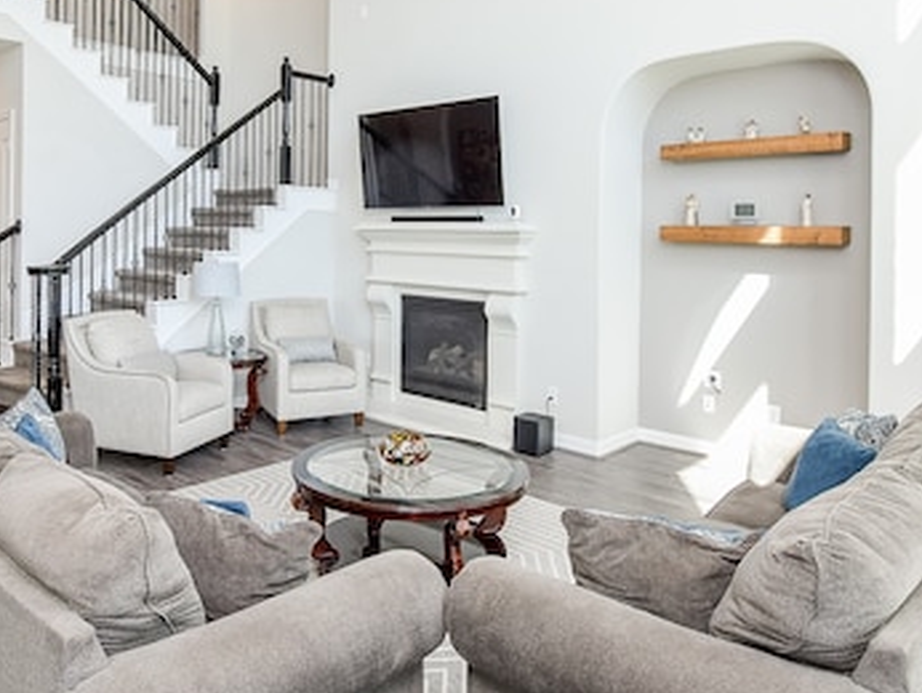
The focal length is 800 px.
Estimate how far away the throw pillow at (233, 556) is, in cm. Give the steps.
Edges: (147, 499), (320, 536)
Physical size ≈ 40.1 cm
Size in the image = √((320 − 147)² + (536 − 499)²) = 177 px
Distance = focal length × physical size ÷ size in the image = 800 × 40.1 ÷ 177 = 181.2 cm
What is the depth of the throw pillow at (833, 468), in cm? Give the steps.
Edges: (852, 434), (785, 511)
Physical size ≈ 32.6 cm
Size in the image = √((852 − 785)² + (511 − 434)²) = 102 px
Distance = focal length × physical size ÷ size in the image = 800 × 32.6 ÷ 102 = 255.7 cm
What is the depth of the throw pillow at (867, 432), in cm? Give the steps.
Edges: (836, 420), (897, 426)
Physical size ≈ 20.9 cm
Size in the image = √((897 − 836)² + (426 − 420)²) = 61 px
Distance = focal length × physical size ÷ size in the image = 800 × 20.9 ÷ 61 = 274.1 cm
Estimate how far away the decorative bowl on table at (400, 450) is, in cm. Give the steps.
Edges: (377, 448), (430, 448)
Physical size ≈ 23.2 cm
Size in the image = 430 − 377 = 53 px
Distance = focal length × physical size ÷ size in the image = 800 × 23.2 ÷ 53 = 350.2 cm
